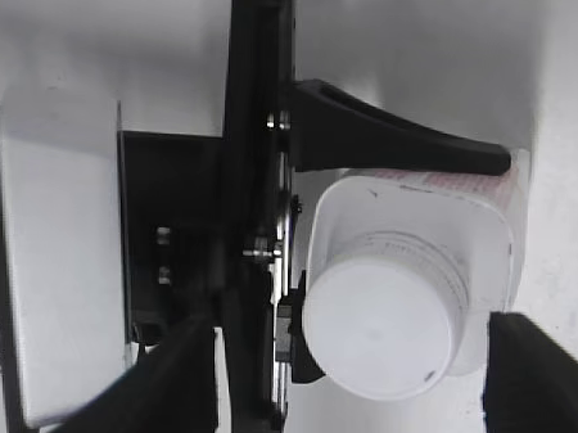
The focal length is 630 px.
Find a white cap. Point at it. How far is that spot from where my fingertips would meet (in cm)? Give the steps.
Where the fingertips would meet: pixel (351, 363), depth: about 12.1 cm
White cap: pixel (382, 311), depth: about 15.2 cm
Ahead = object depth - fingertip depth = 15.2 - 12.1 = 3.1 cm
Right of the fingertips: about 0.7 cm
Down from the fingertips: about -0.6 cm
Distance = sqrt(ahead^2 + right^2 + down^2) = sqrt(3.1^2 + 0.7^2 + (-0.6)^2) = 3.2 cm
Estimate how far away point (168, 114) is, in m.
0.29
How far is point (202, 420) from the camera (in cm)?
11.0
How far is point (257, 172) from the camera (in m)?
0.20
